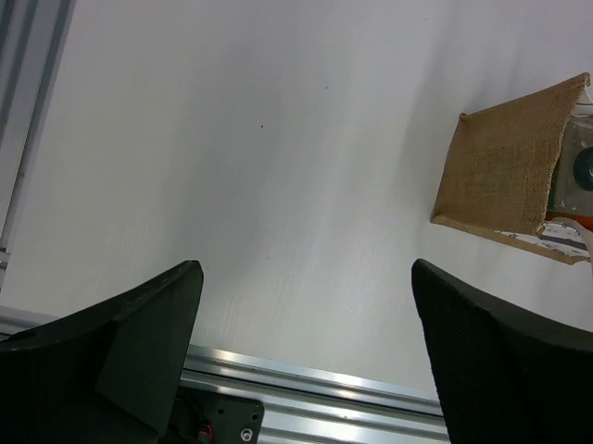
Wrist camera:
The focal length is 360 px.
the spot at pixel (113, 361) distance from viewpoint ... 0.084m
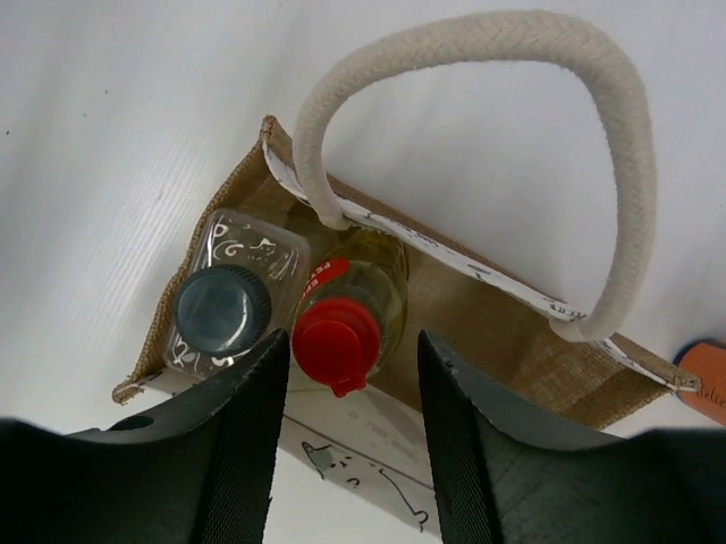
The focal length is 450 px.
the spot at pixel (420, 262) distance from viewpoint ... 0.335m
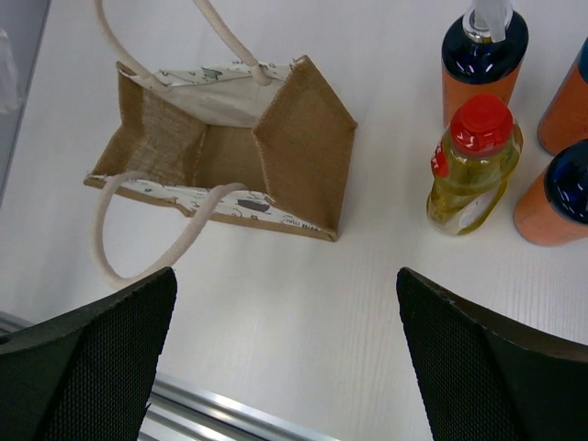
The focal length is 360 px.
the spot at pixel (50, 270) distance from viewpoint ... 0.591m
